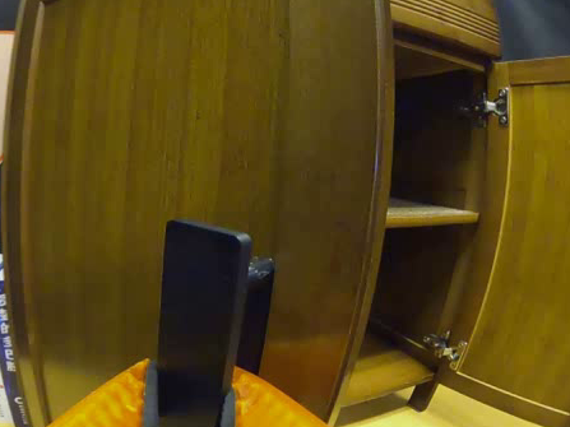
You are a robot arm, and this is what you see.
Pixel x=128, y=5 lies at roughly 18.8 cm from the camera.
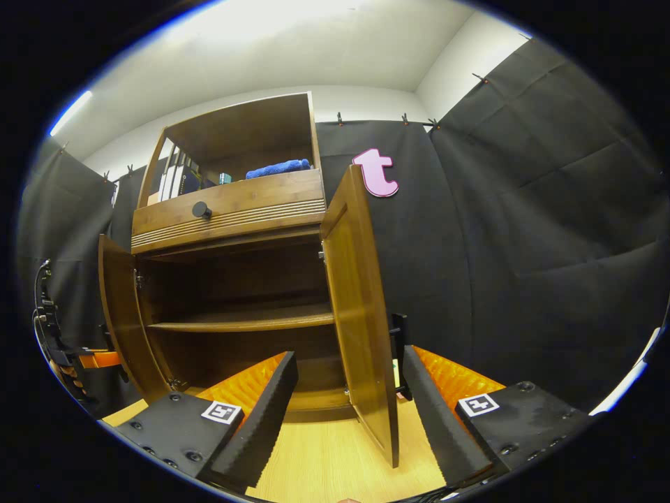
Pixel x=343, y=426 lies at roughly 44.7 cm from the camera.
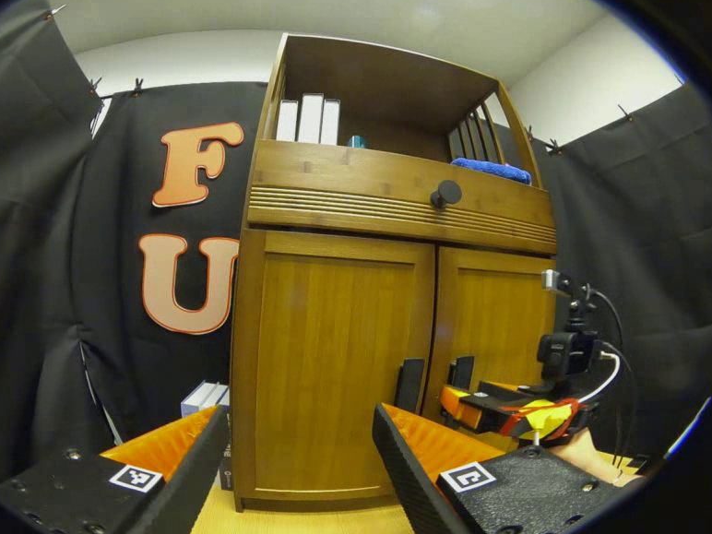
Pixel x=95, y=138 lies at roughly 64.2 cm from the camera.
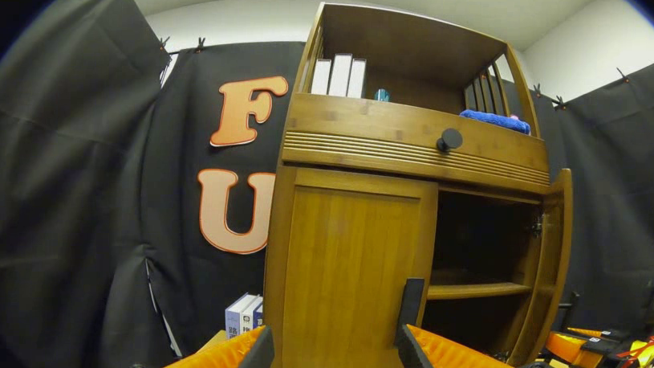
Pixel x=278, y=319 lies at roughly 37.4 cm from the camera.
